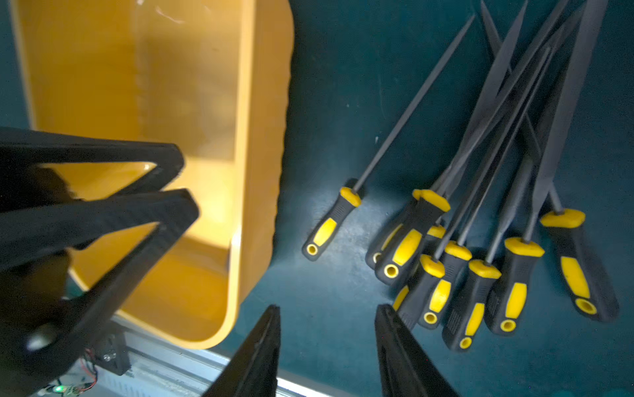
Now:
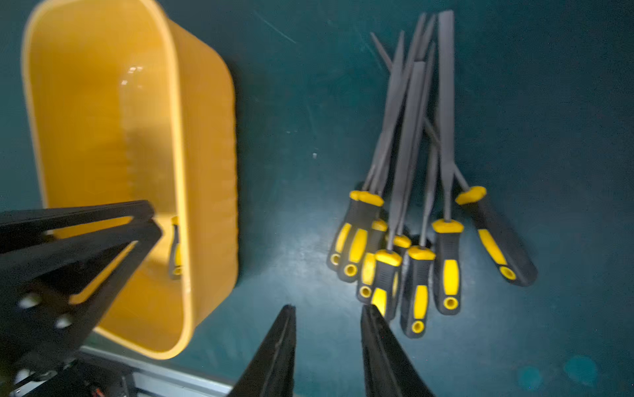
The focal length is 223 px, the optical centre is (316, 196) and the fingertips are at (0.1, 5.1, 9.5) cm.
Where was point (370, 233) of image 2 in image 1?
[424, 238]
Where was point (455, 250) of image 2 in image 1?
[528, 273]
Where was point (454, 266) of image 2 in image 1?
[523, 290]
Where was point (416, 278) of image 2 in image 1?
[476, 295]
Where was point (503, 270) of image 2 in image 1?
[579, 302]
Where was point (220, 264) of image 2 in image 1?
[260, 249]
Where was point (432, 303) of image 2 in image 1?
[484, 321]
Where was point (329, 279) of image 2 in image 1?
[366, 276]
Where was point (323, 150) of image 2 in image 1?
[388, 135]
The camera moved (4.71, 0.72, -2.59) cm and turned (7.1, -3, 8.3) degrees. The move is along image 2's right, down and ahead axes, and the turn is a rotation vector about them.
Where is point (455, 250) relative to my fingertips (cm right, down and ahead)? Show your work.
In image 1: (528, 273)
Lens distortion: small
Corrected for the turn = (528, 273) rotated by (-7.1, 3, -8.3) degrees = (574, 274)
Disparity in x = 574 - 455 = 119 px
Pixels from centre = 574 - 316 = 258 px
Depth = (focal length * move right - pixels from centre * move ahead) / disparity = (223 * 4.71 - 258 * (-2.59)) / 119 = (1050.33 - (-668.22)) / 119 = 1718.55 / 119 = 14.4 cm
Right of the camera: about 8.9 cm
Down from the camera: about 3.3 cm
Offset = (right, down, depth) - fingertips = (8.9, 3.3, 14.4) - (0.1, 5.1, 9.5) = (8.8, -1.8, 4.9) cm
Is that point where the fingertips would close? no
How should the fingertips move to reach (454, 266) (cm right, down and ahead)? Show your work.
In image 1: (523, 290)
Lens distortion: small
Corrected for the turn = (523, 290) rotated by (-7.1, 3, -8.3) degrees = (574, 295)
Disparity in x = 574 - 454 = 120 px
Pixels from centre = 574 - 316 = 258 px
Depth = (focal length * move right - pixels from centre * move ahead) / disparity = (223 * 4.71 - 258 * (-2.59)) / 120 = (1050.33 - (-668.22)) / 120 = 1718.55 / 120 = 14.3 cm
Right of the camera: about 8.8 cm
Down from the camera: about 4.2 cm
Offset = (right, down, depth) - fingertips = (8.8, 4.2, 14.3) - (0.1, 5.1, 9.5) = (8.7, -0.9, 4.8) cm
Is that point where the fingertips would close? no
